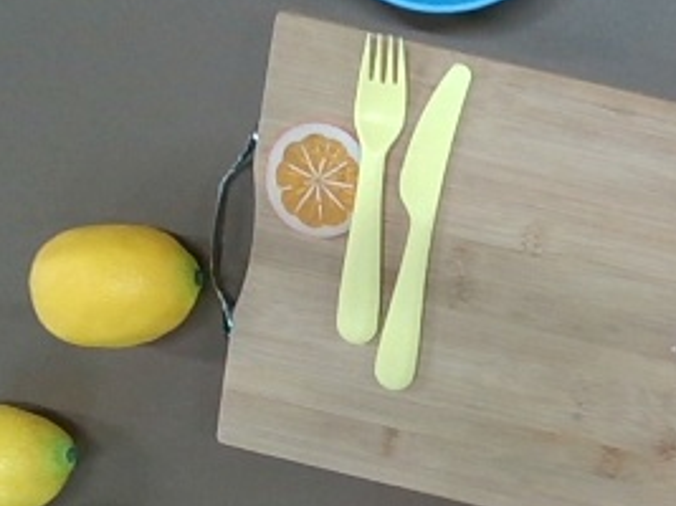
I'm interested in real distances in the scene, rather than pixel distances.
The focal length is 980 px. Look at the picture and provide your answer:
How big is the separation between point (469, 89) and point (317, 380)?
0.177 metres

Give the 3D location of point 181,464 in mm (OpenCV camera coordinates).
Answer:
(-90, 124, 584)

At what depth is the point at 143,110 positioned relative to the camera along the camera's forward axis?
54.9 cm

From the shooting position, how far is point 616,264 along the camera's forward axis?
19.55 inches

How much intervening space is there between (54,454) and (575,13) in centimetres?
36.5

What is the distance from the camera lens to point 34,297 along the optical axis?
0.530 meters

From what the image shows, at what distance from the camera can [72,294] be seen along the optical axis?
514 millimetres

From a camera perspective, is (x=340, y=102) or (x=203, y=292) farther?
(x=203, y=292)

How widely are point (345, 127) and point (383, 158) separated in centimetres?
2.5

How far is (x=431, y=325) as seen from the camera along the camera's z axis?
526 millimetres

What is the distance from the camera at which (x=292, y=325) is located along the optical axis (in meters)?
0.543

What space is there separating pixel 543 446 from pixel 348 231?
15.8 cm

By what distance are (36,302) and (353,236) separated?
163mm

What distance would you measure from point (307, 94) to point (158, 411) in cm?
20.2

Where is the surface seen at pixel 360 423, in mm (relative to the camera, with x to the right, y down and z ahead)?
(13, 95, 547)

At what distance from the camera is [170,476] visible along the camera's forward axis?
587 mm

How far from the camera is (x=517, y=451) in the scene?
0.529m

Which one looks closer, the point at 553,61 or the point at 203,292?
the point at 553,61

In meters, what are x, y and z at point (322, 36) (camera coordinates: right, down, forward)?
(-0.005, -0.105, 0.509)

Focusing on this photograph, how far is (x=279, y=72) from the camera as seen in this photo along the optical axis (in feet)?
1.694
